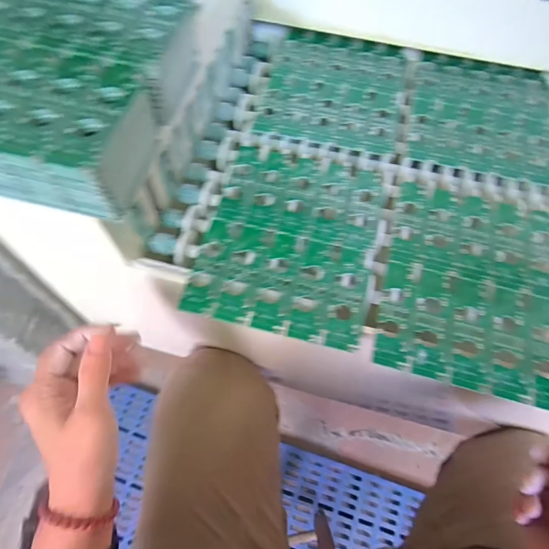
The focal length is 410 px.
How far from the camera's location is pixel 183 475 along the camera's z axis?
18.11 inches

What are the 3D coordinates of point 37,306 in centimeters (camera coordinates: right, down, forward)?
(-54.6, 7.5, 93.6)

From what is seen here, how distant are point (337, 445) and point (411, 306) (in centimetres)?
94.8

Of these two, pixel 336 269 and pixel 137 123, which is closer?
pixel 137 123

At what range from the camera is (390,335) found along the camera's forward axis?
0.37 metres

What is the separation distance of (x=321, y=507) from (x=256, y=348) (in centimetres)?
76.4

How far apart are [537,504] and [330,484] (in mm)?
896

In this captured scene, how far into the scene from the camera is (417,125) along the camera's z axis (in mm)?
507

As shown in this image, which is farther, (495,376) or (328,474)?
(328,474)

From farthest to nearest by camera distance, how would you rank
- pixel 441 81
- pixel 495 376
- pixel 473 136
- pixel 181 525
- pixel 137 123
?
pixel 441 81
pixel 473 136
pixel 181 525
pixel 495 376
pixel 137 123

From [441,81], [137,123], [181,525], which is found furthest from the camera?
[441,81]

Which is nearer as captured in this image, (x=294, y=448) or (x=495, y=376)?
(x=495, y=376)

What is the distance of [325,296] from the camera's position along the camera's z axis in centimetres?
38.4

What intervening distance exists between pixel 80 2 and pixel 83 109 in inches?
5.30

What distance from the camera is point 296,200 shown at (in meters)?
0.43

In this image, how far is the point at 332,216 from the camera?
431 mm

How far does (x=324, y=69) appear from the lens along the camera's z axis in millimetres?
539

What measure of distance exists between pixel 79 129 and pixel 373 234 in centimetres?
27.6

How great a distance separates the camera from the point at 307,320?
37.2cm

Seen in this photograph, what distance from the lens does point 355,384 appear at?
23.96 inches

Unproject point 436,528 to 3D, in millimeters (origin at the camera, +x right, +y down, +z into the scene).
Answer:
(185, 290, 465)

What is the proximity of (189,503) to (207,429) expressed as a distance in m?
0.08

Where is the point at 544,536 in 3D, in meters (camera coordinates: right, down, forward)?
(0.219, 0.212, 0.330)
